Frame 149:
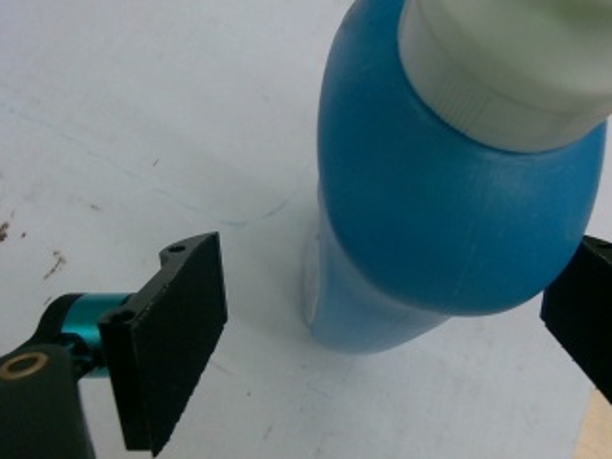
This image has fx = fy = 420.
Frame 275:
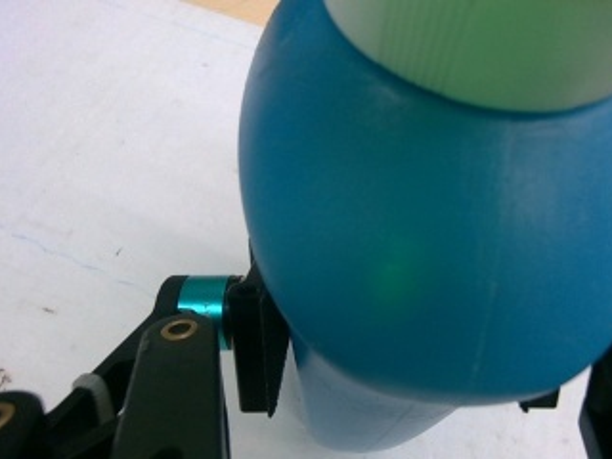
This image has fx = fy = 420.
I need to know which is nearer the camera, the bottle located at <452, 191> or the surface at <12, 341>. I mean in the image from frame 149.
The bottle located at <452, 191>.

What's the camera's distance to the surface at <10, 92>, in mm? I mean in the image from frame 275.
Approx. 272mm.

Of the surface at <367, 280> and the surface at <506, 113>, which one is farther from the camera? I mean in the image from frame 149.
The surface at <367, 280>.

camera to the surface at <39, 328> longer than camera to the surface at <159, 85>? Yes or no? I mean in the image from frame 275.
No.

